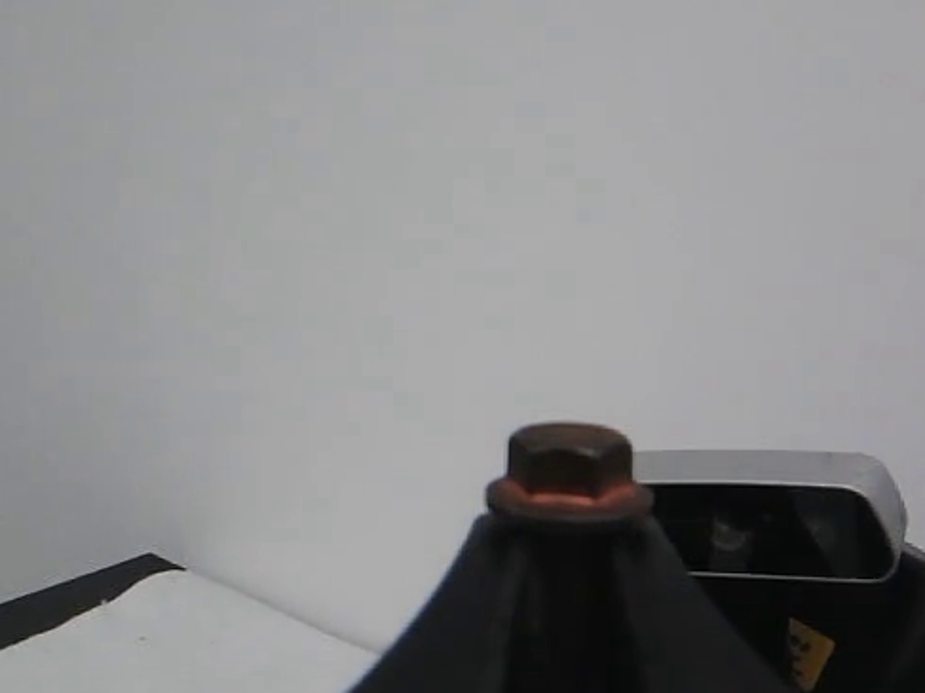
The length of the bolt is about 15 mm.
The bolt appears at a camera distance of 106 mm.
